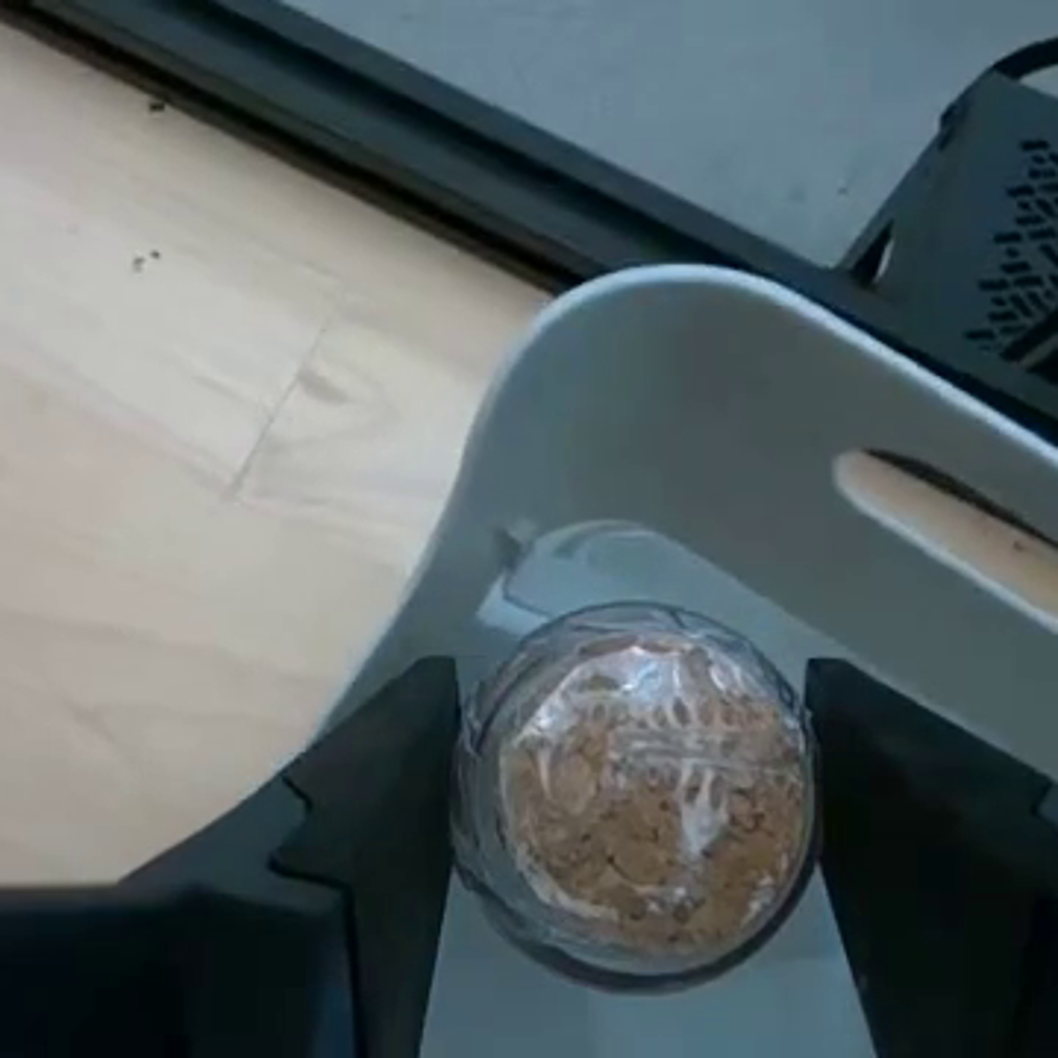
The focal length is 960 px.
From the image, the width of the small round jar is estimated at 1.4 in.
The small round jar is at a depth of 3.5 in.
